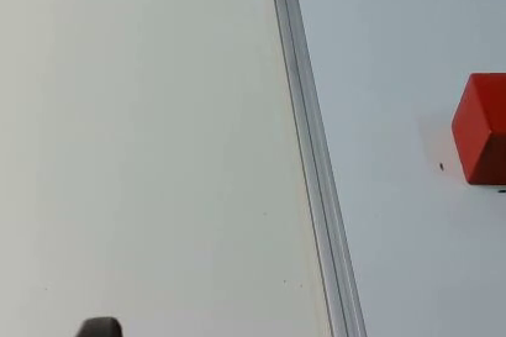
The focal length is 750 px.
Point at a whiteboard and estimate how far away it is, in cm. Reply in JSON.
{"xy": [448, 256], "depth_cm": 44.8}
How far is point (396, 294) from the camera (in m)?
0.434
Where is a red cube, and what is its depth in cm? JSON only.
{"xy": [501, 120], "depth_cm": 44.2}
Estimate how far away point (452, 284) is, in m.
0.436
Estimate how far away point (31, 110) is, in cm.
54.2
